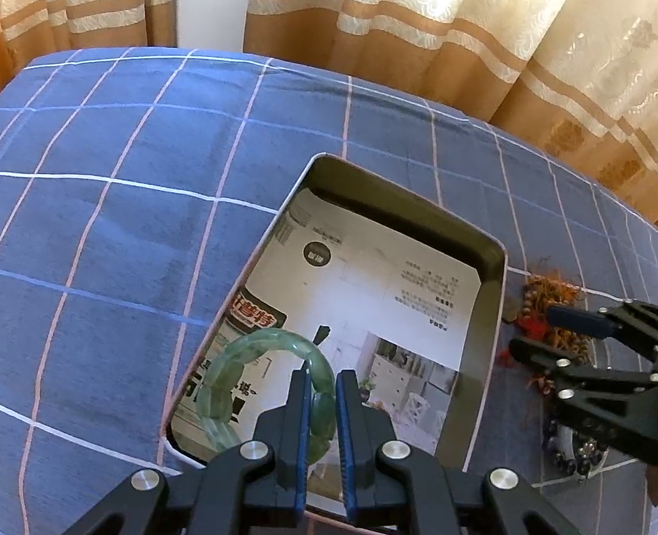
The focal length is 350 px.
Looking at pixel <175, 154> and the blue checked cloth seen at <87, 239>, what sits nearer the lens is the blue checked cloth seen at <87, 239>.
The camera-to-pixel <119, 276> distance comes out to 20.1 centimetres.
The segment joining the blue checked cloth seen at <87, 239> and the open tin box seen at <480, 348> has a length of 27.6 centimetres.
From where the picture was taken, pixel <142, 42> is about 51.3 centimetres away.
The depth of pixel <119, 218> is 21.8 centimetres.
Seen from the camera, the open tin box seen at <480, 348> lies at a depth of 20.7 centimetres.
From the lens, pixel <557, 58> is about 52.3 centimetres away.
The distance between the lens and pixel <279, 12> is 52.5 centimetres.
